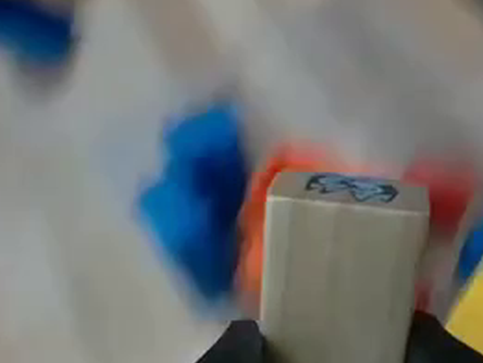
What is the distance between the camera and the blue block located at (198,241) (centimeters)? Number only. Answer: 22.7
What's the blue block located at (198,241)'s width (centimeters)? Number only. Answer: 2.1
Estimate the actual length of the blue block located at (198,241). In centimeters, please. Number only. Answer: 5.4
